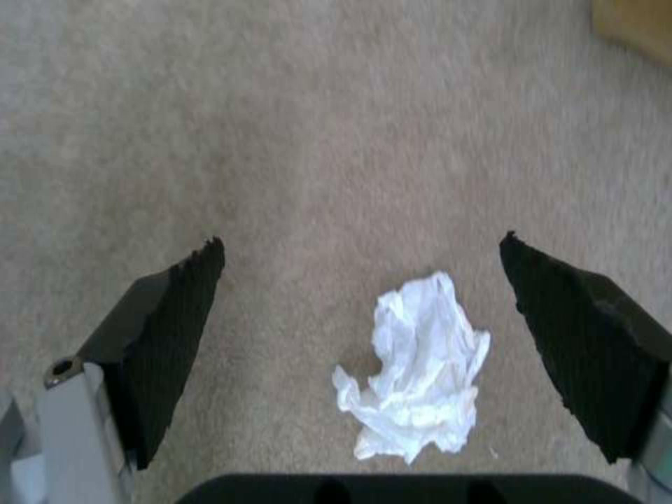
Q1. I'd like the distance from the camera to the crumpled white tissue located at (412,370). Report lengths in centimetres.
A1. The depth is 21.1 centimetres.

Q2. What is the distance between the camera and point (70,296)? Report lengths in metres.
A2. Maybe 0.288 metres.

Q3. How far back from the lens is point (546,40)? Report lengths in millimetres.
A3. 216 millimetres.

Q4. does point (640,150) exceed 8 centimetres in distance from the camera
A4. yes

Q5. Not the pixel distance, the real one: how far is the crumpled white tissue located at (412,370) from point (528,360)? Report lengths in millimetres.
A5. 73 millimetres or so.

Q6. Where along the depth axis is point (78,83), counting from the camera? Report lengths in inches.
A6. Depth: 11.7 inches.

